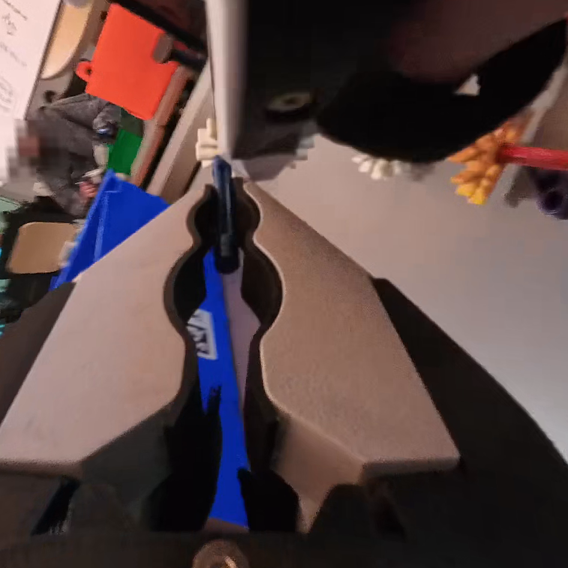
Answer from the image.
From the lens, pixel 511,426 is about 75 mm away.
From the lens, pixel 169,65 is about 1587 mm away.
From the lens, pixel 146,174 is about 1883 mm away.
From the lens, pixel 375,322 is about 89 mm away.
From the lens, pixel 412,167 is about 229 mm away.
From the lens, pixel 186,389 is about 74 mm away.
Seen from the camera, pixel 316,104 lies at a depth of 64 mm.
